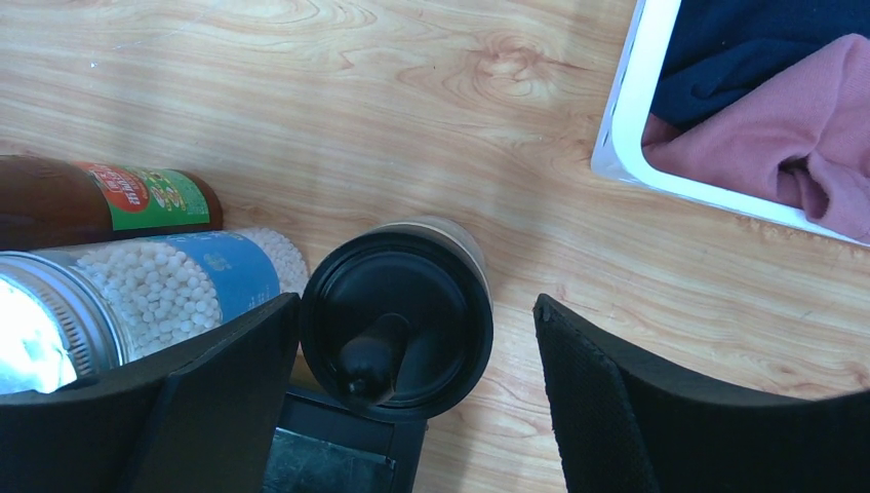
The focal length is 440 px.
**How far forward until the jaws are level with the brown bottle?
1. 31 mm 2. 20 mm 3. 46 mm**
1.

**Would you need to slide right to line up with the brown bottle?
1. Yes 2. No**
2.

